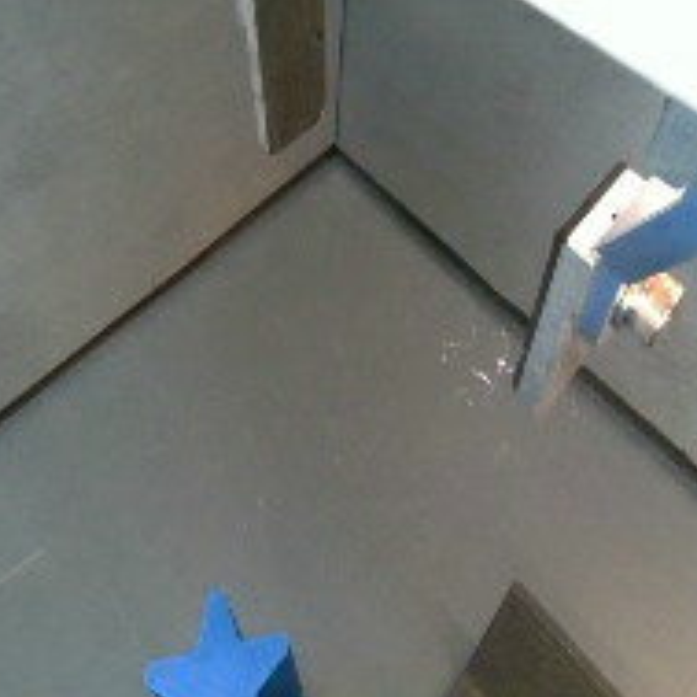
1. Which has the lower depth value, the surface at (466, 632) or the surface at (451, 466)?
The surface at (466, 632)
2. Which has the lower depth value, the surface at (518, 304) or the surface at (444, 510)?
The surface at (444, 510)
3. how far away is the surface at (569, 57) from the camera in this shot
31.6 centimetres
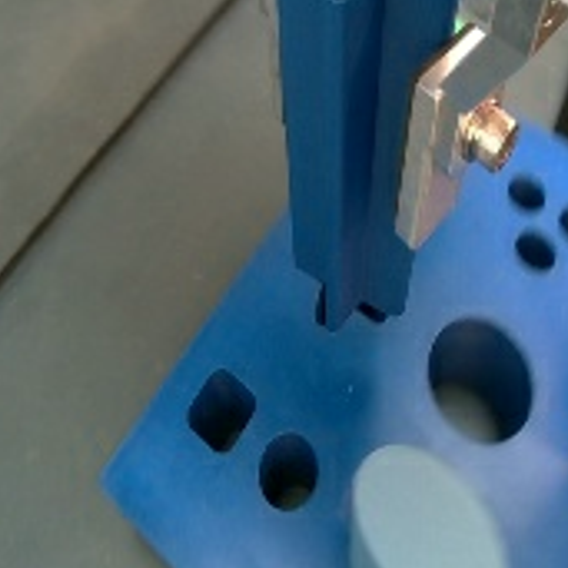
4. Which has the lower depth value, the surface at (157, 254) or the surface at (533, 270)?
The surface at (533, 270)
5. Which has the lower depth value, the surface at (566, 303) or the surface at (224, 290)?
The surface at (566, 303)
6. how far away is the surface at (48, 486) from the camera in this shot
25.5 centimetres
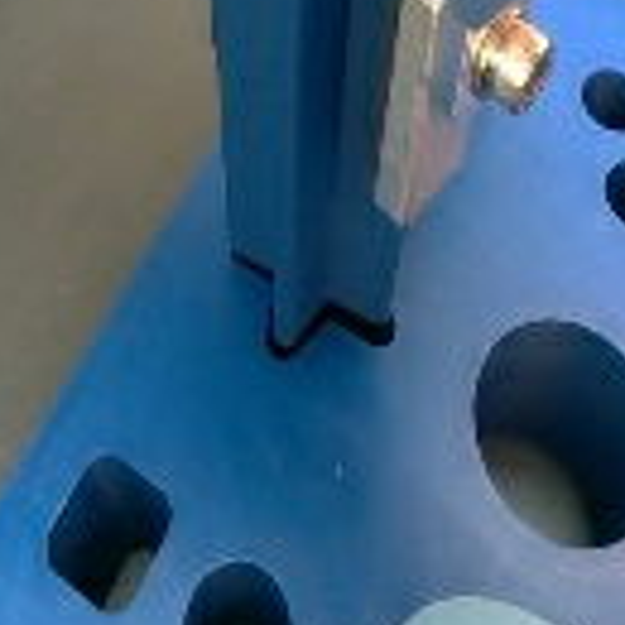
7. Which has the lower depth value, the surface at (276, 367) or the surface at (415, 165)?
The surface at (415, 165)
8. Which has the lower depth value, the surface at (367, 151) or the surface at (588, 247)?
The surface at (367, 151)
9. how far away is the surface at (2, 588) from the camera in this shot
16.0 centimetres
